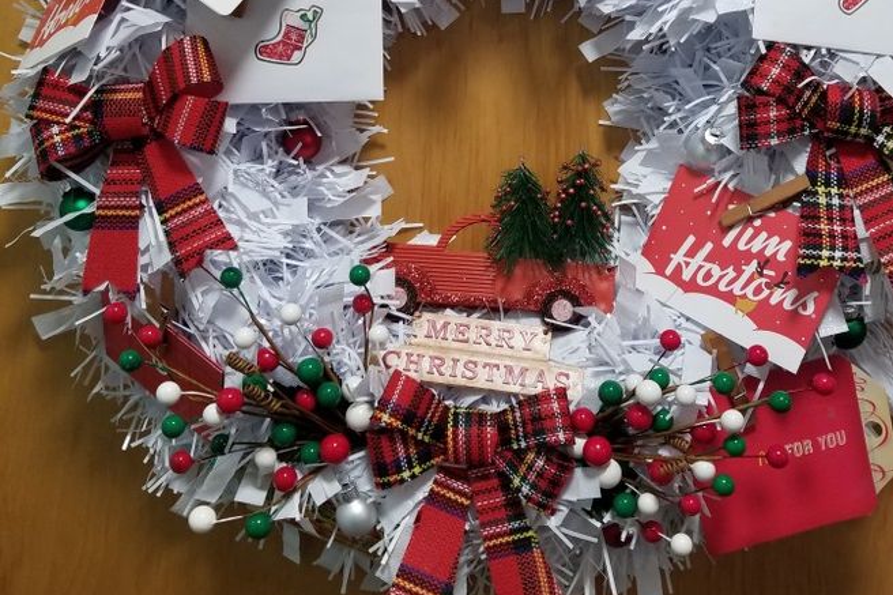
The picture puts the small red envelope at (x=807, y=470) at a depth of 51.5 centimeters.
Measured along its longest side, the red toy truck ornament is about 9.7 centimeters.
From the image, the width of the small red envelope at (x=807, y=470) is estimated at 7.8 centimeters.
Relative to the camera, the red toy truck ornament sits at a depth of 54.2 centimeters.
